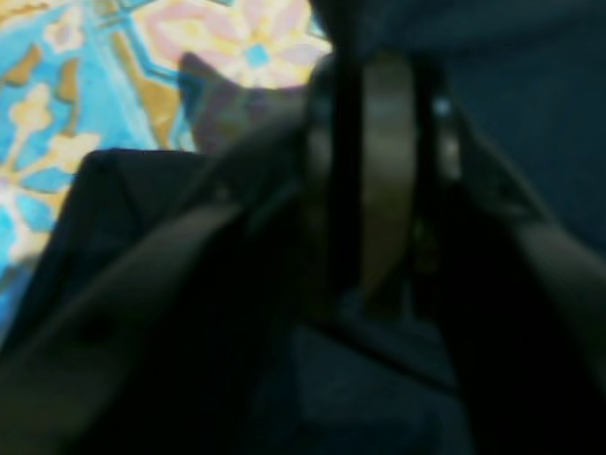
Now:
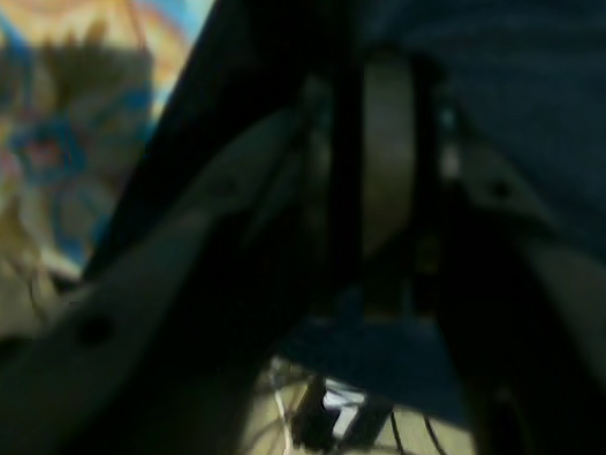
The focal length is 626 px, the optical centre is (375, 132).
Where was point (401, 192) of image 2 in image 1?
on the gripper
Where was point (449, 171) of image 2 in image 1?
on the gripper
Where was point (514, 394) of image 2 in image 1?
on the gripper
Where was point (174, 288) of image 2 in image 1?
on the gripper
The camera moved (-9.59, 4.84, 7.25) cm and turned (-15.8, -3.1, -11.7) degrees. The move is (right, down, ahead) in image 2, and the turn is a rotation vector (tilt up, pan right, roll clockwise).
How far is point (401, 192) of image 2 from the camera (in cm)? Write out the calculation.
In image 1: it moves with the camera, so can't triangulate
Depth ~ 9.5 cm
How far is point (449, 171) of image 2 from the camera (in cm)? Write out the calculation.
In image 1: it moves with the camera, so can't triangulate
Depth ~ 9.2 cm
